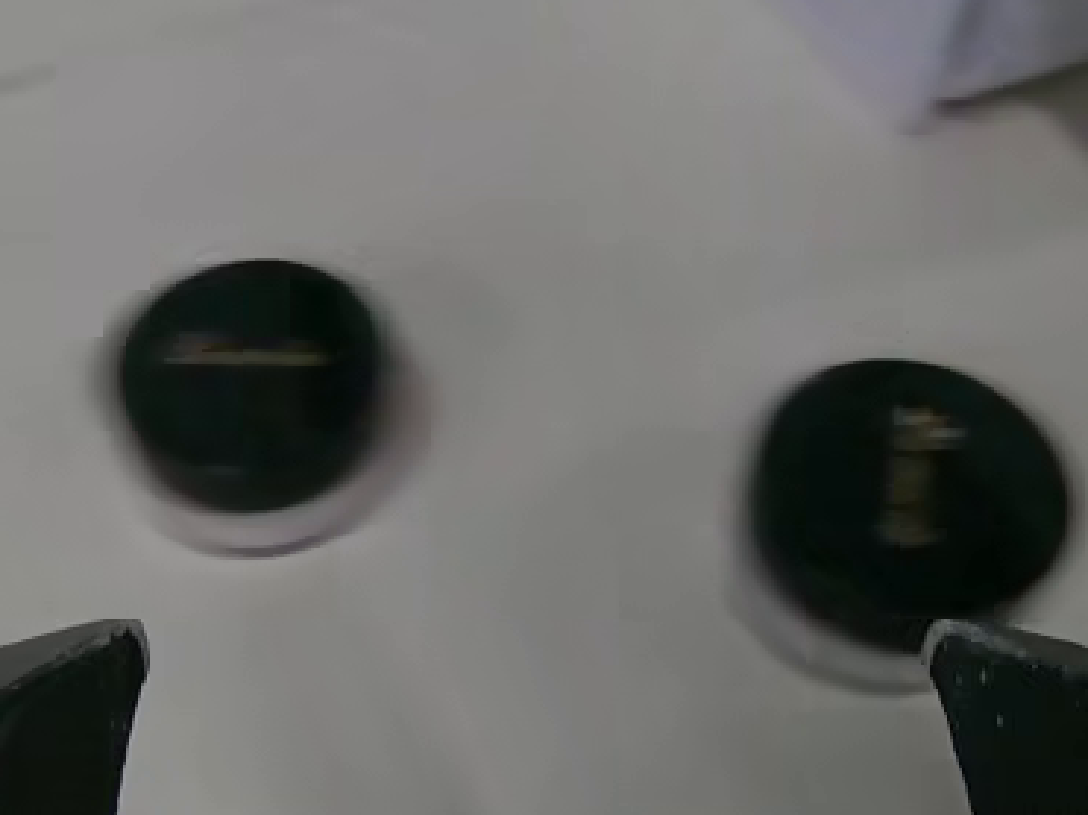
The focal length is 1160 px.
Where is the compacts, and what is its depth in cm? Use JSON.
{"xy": [262, 397], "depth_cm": 21.2}
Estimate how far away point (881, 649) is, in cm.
18.4
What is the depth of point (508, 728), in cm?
19.4
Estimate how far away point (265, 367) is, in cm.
21.5
